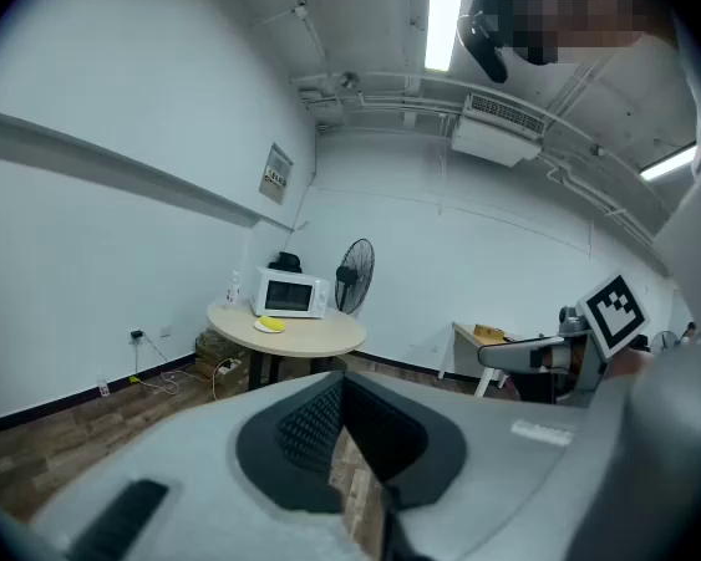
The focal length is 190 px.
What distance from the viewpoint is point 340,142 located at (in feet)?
7.651

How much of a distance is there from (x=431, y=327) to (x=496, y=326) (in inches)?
35.07

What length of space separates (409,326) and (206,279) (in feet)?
7.400

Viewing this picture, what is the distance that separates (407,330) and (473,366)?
1037 mm

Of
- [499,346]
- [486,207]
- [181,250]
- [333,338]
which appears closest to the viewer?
[499,346]

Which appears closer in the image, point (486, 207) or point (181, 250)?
point (181, 250)

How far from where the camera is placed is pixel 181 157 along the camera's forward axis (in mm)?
790

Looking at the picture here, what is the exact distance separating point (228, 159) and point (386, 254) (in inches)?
74.71

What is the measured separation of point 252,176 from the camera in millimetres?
1457

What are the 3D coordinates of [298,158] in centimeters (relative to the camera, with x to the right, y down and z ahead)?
(-63.2, -152.1, 204.4)

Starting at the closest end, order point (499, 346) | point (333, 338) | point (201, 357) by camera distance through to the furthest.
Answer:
point (499, 346), point (333, 338), point (201, 357)

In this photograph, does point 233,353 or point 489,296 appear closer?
point 233,353

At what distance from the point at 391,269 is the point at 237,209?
182.7cm

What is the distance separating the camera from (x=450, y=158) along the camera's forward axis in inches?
83.12

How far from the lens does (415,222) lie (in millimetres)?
2220

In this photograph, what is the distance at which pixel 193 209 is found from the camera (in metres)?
1.131

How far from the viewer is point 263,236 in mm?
1920

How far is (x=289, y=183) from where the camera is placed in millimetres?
2052

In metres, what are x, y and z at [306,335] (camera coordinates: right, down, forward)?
(-0.215, 0.274, 0.898)

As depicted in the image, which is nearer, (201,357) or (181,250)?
(181,250)

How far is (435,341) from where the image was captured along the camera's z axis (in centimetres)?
221.8

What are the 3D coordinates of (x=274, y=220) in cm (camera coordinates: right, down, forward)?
(-85.4, -68.2, 197.7)

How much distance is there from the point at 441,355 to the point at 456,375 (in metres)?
0.361
